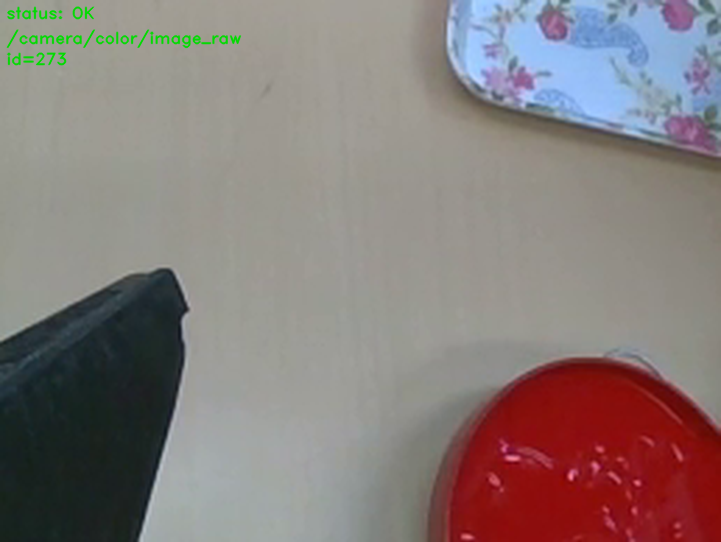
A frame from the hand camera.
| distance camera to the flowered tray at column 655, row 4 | 0.420 m |
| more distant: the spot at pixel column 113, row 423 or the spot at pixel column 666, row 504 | the spot at pixel column 666, row 504 |
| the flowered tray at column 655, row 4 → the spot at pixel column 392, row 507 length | 0.219 m |
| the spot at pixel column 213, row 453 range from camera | 0.353 m |
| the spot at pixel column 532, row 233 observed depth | 0.388 m |
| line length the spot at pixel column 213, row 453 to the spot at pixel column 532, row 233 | 0.131 m |
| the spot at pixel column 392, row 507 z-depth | 0.355 m |
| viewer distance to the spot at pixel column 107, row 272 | 0.364 m |
